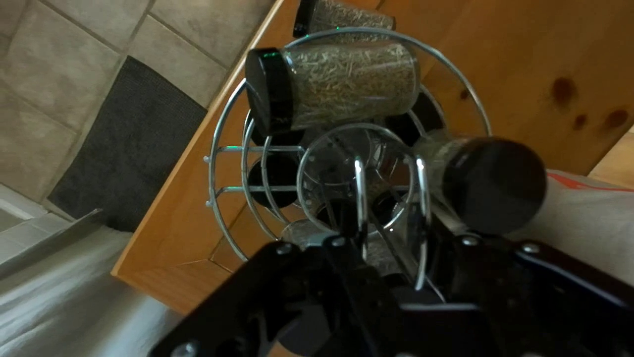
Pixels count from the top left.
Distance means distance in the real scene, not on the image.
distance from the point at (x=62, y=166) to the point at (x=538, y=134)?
Approx. 56.0 in.
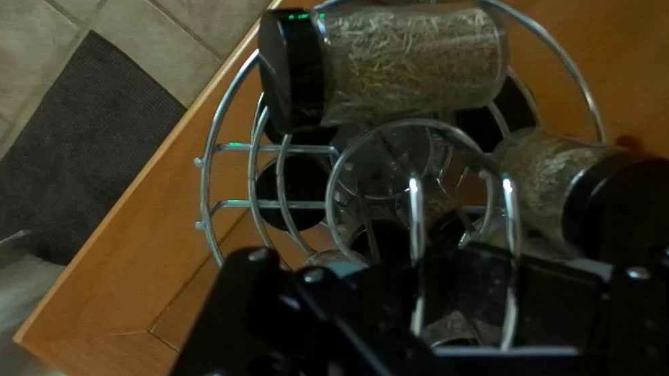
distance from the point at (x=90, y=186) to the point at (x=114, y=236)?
Approx. 39.0 in.
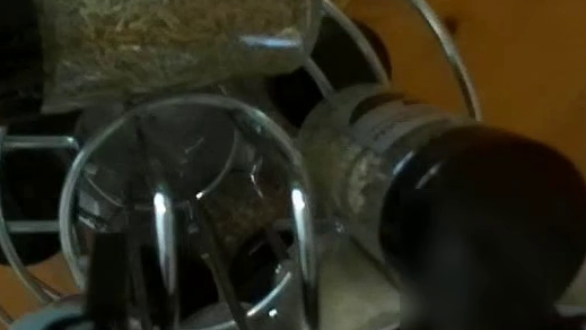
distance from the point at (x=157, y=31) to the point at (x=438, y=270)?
Approx. 3.4 in.
